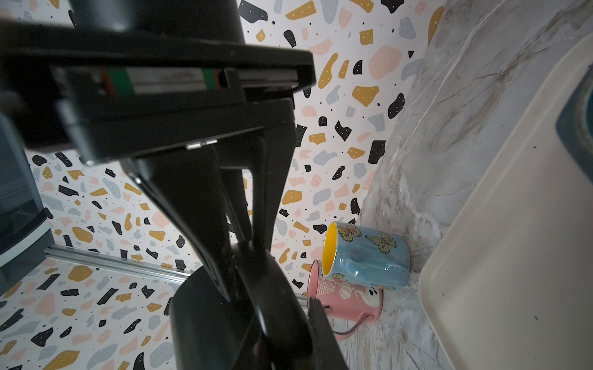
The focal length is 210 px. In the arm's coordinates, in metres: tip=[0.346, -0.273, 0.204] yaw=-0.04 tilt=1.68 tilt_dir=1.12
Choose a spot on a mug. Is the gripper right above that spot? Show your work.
Mug: at (365, 257)
Where the gripper would land: right of the image
Gap right in the image: about -0.010 m
Gap up in the image: about 0.195 m
Image right, in the arm's axes = (cos(yaw), sin(yaw)) = (cos(-0.04), sin(-0.04)) = (0.999, -0.040)
Image up, in the arm's axes = (-sin(yaw), cos(yaw)) = (0.040, 0.999)
Move = gap right * image right + gap up * image up = -0.010 * (0.999, -0.040) + 0.195 * (0.040, 0.999) = (-0.002, 0.195) m
Goal = tip + move = (0.346, -0.273) + (-0.002, 0.195) = (0.344, -0.078) m
Distance to move = sqrt((-0.002)^2 + 0.195^2) = 0.195 m
Lined up (within 0.02 m)? 0.195 >= 0.02, so no
